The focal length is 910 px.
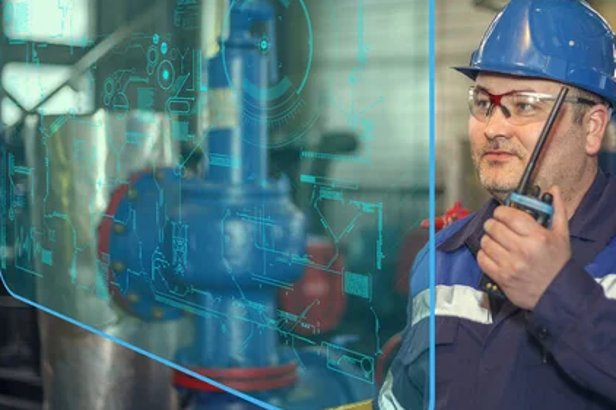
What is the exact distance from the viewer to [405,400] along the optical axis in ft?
3.61

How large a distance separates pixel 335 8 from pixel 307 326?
1.47ft

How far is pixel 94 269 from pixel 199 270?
450 mm

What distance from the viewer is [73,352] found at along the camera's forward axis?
2416 millimetres

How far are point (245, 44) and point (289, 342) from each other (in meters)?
0.46

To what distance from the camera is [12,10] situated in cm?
219

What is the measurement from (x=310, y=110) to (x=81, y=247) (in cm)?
91

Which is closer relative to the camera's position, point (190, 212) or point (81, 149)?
point (190, 212)

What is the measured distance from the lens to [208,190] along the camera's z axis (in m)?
1.52

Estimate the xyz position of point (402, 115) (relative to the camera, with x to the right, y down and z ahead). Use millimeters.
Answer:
(112, -106, 1084)

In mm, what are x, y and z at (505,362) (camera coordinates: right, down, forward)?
(267, 213, 1231)

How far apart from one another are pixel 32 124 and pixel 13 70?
149mm

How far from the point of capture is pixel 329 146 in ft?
3.95

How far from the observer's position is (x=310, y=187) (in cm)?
126

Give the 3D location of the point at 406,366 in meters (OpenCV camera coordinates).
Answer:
(0.12, 0.20, 1.13)

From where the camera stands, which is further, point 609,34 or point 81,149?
point 81,149

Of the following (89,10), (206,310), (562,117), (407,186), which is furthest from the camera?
(89,10)

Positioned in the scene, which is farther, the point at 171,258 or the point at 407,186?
the point at 171,258

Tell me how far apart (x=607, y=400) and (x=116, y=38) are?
3.67 feet

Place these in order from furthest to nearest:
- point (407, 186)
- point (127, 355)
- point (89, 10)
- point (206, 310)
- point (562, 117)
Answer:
point (127, 355)
point (89, 10)
point (206, 310)
point (562, 117)
point (407, 186)

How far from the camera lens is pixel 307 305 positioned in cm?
131

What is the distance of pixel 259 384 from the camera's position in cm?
147

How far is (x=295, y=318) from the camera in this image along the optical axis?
1.33 metres
